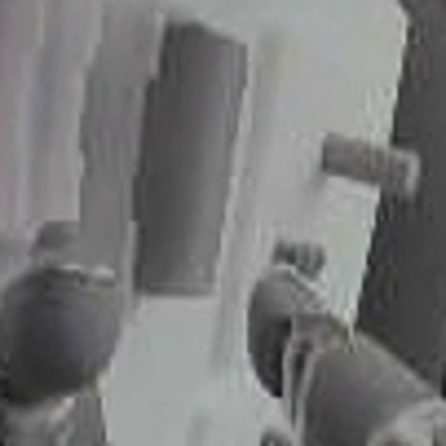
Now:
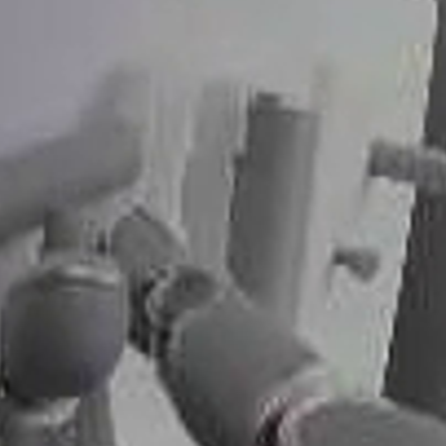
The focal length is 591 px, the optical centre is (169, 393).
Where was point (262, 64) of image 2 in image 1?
[203, 10]
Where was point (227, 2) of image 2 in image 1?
out of view
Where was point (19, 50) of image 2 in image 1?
out of view
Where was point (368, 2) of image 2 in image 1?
out of view
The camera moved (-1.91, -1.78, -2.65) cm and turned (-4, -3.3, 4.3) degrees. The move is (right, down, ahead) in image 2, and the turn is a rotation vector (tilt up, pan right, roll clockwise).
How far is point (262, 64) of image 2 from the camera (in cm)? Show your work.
In image 1: (203, 10)
Lens distortion: too large to triangulate
Depth: about 18.6 cm
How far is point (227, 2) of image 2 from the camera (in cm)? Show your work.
In image 1: out of view, so can't triangulate
Depth: about 16.6 cm
